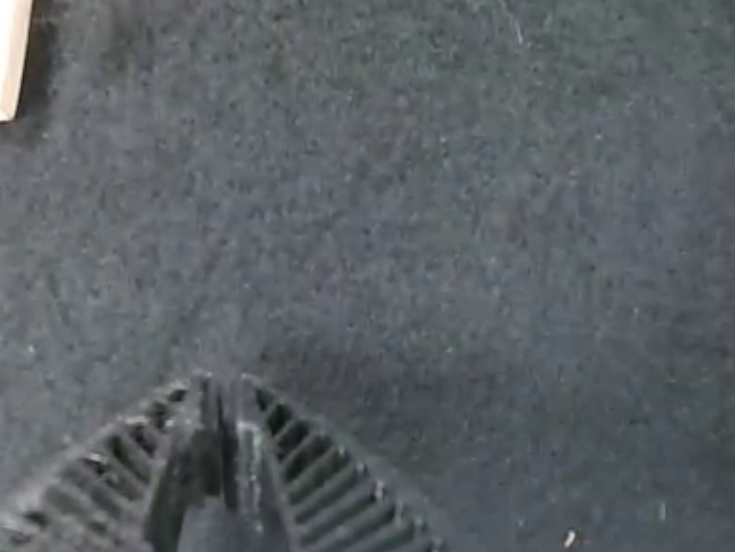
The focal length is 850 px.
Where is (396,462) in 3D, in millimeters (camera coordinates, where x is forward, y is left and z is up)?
(138, -5, -30)

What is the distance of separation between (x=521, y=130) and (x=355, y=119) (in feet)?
0.090

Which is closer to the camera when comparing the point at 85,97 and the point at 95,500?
the point at 95,500

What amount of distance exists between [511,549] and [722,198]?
0.216 feet

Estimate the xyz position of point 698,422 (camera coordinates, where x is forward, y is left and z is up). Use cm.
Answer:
(14.3, -5.2, -2.3)

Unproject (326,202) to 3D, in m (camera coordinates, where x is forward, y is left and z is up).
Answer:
(0.141, 0.007, 0.012)

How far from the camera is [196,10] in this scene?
0.143 meters

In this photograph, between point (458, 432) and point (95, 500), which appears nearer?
point (95, 500)

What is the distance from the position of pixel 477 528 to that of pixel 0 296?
86 mm

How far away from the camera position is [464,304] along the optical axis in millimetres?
141

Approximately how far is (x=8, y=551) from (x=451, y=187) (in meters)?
0.088

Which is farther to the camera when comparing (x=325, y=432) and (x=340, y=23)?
(x=340, y=23)

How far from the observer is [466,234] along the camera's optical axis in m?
0.143

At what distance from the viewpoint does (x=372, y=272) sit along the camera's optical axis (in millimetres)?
141

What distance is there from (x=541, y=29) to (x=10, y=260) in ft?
0.315

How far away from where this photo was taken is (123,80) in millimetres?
140

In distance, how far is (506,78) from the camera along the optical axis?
0.478ft

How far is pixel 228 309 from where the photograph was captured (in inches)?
5.44

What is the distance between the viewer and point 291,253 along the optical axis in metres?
0.140

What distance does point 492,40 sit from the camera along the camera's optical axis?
14.6cm

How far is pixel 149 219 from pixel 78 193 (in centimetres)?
1.3
